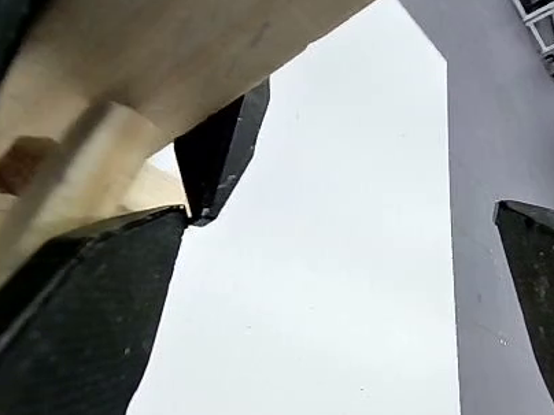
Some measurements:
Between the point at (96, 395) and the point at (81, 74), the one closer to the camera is the point at (96, 395).
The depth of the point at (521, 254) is 8.2cm.
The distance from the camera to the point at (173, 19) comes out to 8.3cm.
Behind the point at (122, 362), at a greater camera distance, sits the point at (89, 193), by 2.1cm.
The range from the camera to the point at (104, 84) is 9.7cm.
